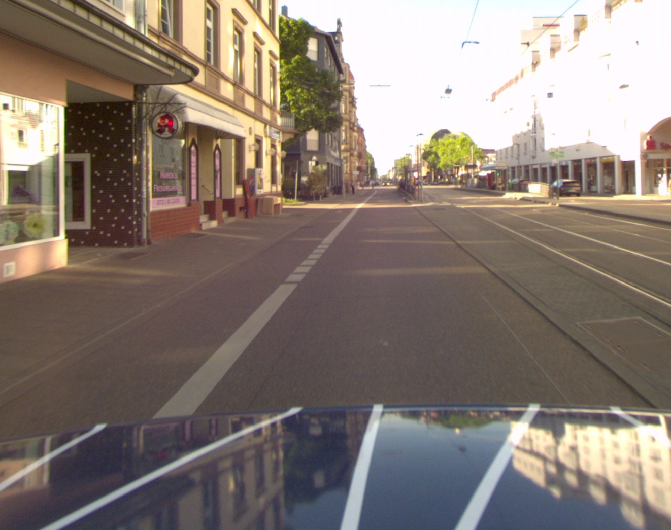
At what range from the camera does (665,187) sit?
1386 inches

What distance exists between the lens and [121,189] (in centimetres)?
1023

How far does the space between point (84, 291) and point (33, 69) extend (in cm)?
351

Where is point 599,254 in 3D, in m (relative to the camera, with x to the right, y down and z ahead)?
(5.86, -0.22, 9.87)

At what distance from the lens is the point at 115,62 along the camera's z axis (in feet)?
22.6

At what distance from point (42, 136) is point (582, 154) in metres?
47.0

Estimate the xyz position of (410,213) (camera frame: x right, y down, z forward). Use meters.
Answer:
(3.74, -2.54, 22.13)

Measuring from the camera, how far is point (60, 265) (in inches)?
325

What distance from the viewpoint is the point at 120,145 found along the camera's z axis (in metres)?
10.1

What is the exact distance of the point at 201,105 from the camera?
44.5 ft

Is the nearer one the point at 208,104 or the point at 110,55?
the point at 110,55

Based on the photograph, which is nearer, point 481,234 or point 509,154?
point 481,234

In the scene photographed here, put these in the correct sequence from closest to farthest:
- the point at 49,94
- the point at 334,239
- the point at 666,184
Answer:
1. the point at 49,94
2. the point at 334,239
3. the point at 666,184

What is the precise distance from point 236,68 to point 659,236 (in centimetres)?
1544

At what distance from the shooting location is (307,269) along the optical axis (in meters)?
9.02

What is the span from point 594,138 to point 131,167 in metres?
43.0

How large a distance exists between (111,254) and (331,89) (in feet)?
70.3

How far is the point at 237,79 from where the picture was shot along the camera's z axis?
680 inches

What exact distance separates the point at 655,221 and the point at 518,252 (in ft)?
28.7

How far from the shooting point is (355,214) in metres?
21.5

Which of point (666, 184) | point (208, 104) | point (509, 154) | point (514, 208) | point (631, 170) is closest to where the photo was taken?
point (208, 104)

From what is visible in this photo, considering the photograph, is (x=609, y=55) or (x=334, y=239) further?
(x=609, y=55)

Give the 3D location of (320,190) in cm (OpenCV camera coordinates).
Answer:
(-112, -623, 3805)
